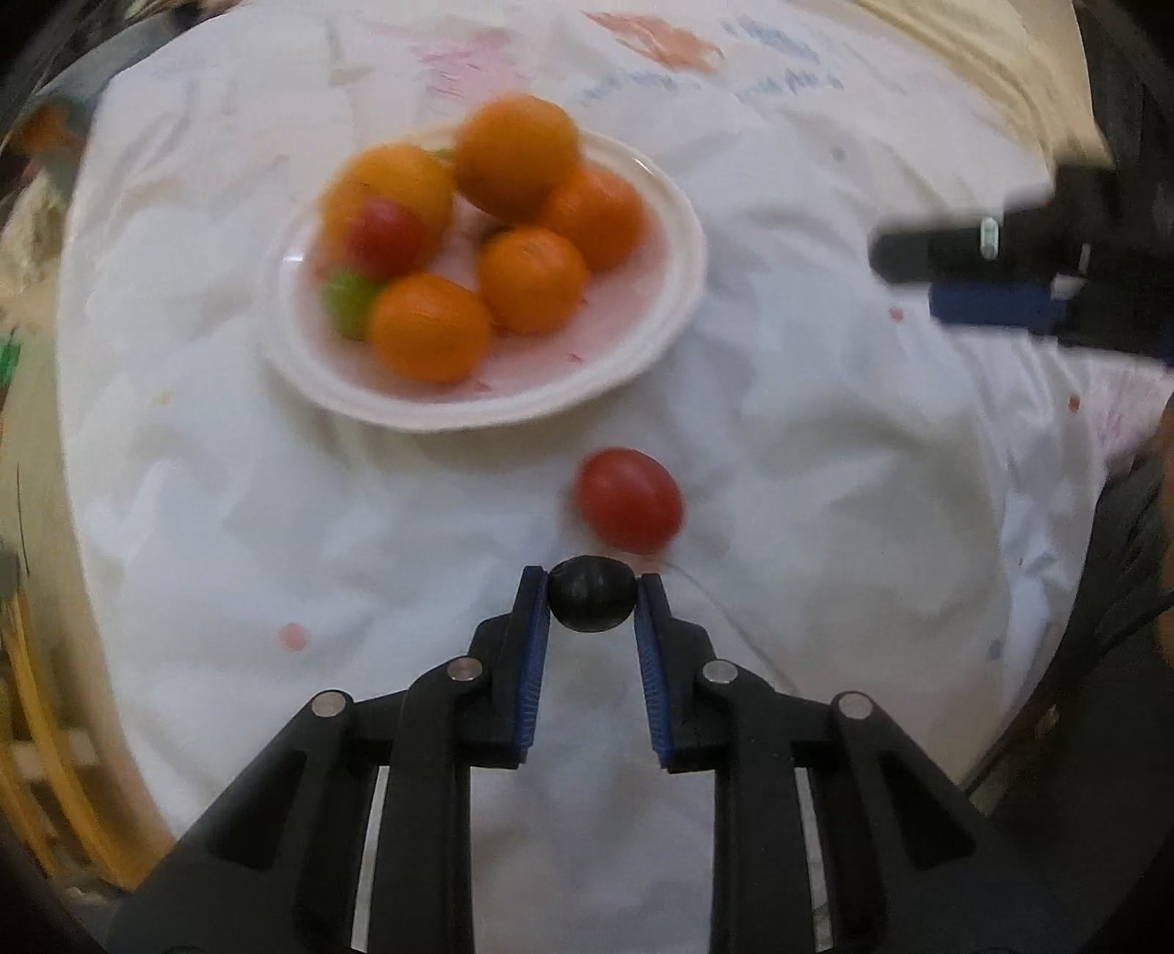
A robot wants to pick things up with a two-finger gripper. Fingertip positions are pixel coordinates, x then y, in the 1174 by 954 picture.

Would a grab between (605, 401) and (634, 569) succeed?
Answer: No

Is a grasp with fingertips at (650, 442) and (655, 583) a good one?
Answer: Yes

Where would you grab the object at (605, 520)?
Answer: [[618, 592], [635, 432]]

